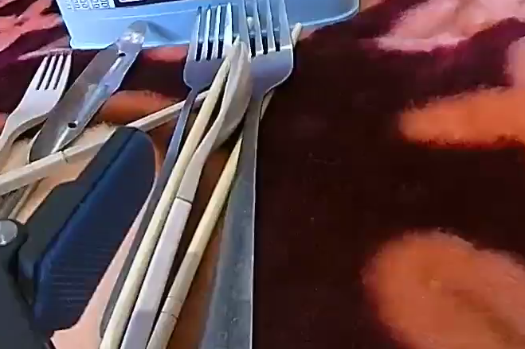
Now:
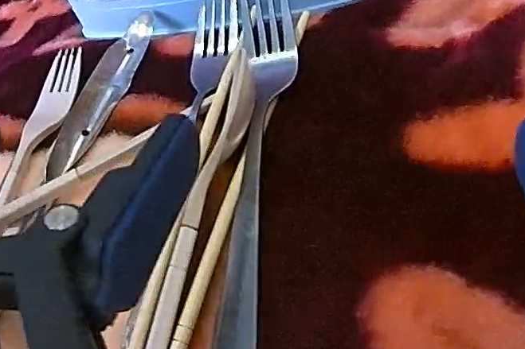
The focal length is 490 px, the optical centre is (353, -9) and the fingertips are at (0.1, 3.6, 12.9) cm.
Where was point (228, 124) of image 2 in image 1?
[225, 110]
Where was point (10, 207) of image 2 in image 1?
out of view
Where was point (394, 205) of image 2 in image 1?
[394, 181]
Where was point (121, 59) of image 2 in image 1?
[112, 61]
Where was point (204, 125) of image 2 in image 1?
[199, 114]
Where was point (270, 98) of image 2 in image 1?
[267, 90]
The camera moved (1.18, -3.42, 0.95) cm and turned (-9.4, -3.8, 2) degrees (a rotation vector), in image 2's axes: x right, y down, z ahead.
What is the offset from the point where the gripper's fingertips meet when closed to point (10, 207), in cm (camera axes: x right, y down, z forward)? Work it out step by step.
In image 1: out of view, so can't triangulate
Depth ≈ 15.3 cm
Right of the camera ≈ -14.4 cm
Down from the camera ≈ 9.0 cm
From the fingertips = (right, down, depth) - fingertips = (-14.4, 9.0, 15.3) - (0.1, 3.6, 12.9) = (-14.5, 5.4, 2.4) cm
Between the fingers? no
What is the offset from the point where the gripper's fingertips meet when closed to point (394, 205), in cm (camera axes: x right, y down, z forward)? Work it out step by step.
In image 1: (394, 181)
Lens distortion: large, but it mostly cancels out here
Without the rotation = (394, 181) rotated by (9.4, 3.8, -2) degrees = (429, 92)
Parallax in y = 92 - 205 = -113 px
Pixels from centre = 92 - (-9) = 101 px
Depth = (focal length × move down - pixels from centre × move ahead) / parallax = (490 × (-3.42) - 101 × 0.95) / (-113) = (-1675.8 - 95.95) / (-113) = -1771.75 / (-113) = 15.7 cm
Right of the camera ≈ 1.4 cm
Down from the camera ≈ 7.4 cm
From the fingertips = (right, down, depth) - fingertips = (1.4, 7.4, 15.7) - (0.1, 3.6, 12.9) = (1.3, 3.8, 2.8) cm
Between the fingers? no
